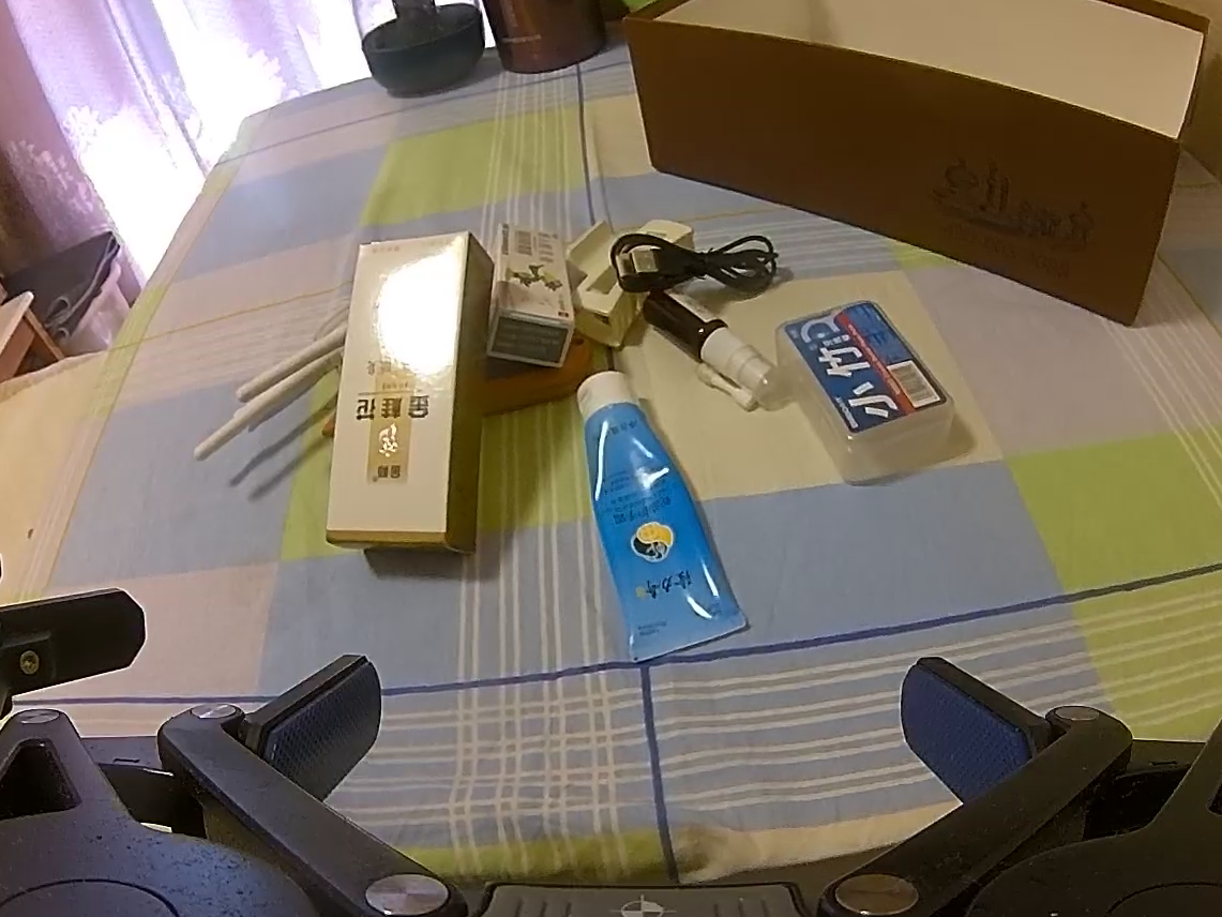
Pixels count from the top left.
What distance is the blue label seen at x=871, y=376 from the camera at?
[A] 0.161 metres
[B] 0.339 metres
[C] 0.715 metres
B
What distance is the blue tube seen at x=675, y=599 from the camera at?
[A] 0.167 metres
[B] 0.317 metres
B
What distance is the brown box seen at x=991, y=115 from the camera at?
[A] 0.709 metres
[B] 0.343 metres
B
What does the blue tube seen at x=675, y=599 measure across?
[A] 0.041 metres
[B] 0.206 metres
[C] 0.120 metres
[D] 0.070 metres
A
